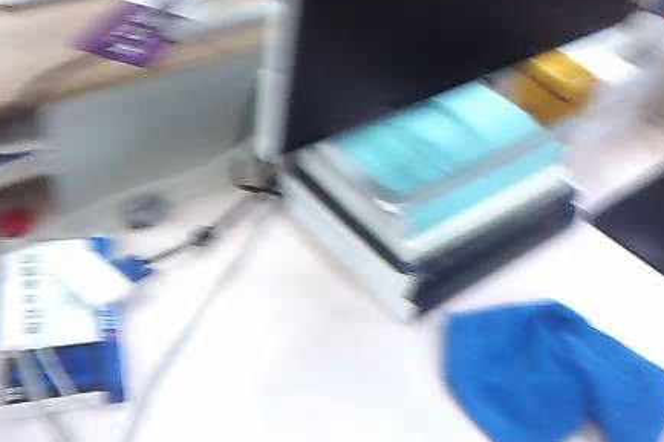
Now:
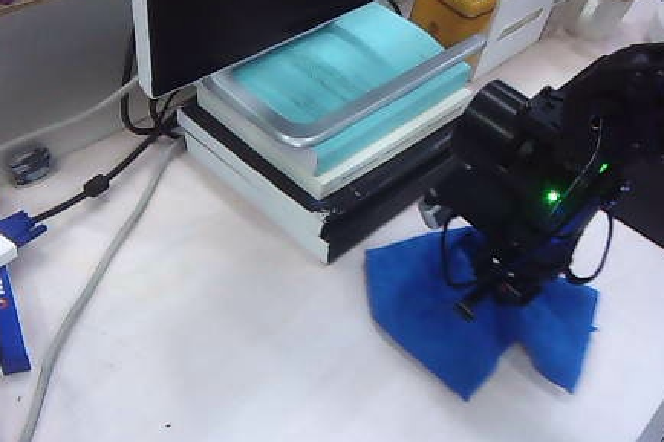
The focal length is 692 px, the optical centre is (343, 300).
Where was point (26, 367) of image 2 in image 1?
[123, 399]
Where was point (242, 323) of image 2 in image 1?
[323, 375]
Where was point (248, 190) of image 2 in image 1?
[338, 248]
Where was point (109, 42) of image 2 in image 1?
[225, 105]
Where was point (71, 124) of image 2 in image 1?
[182, 177]
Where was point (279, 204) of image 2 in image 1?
[366, 264]
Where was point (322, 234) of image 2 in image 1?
[405, 295]
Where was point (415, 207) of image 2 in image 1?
[496, 275]
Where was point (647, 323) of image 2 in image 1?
out of view
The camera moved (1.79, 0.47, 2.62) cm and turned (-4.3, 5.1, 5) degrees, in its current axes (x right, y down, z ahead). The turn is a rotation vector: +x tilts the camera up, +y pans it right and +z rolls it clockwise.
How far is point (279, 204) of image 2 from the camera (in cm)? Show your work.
In image 1: (366, 264)
Lens distortion: small
With the camera's turn undone = (366, 264) rotated by (4.3, -5.1, -5) degrees = (299, 212)
Disparity in x = 299 - 279 = 20 px
Pixels from centre = 299 - 343 = -44 px
Depth = (focal length · move right - pixels from centre · move ahead) / disparity = (692 · 1.79 - (-44) · 2.62) / 20 = (1238.68 - (-115.28)) / 20 = 1353.96 / 20 = 67.7 cm
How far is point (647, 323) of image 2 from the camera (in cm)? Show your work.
In image 1: out of view, so can't triangulate
Depth by eye ≈ 71.2 cm
